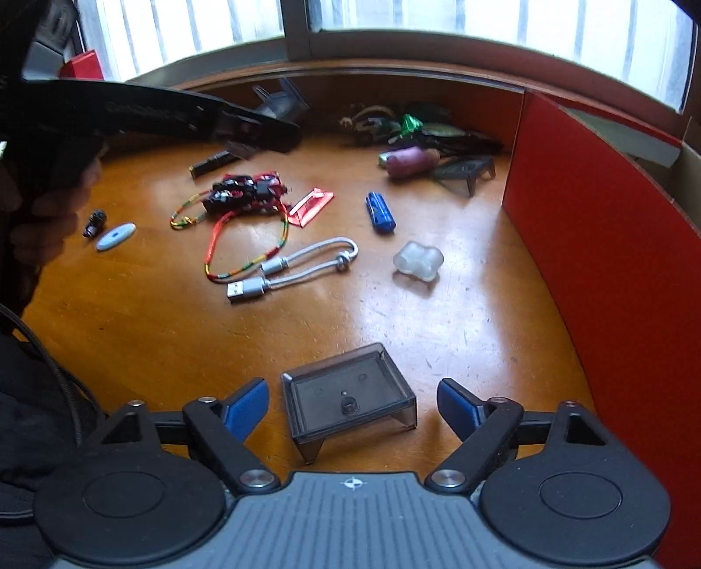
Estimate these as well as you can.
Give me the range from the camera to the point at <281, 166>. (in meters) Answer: 0.356 m
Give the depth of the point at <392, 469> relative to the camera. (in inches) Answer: 5.9 in
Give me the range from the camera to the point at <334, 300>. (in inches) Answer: 8.8 in
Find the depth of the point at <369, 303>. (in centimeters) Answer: 22.1 cm
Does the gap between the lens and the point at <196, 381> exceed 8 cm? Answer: yes
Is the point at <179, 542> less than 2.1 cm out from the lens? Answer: no
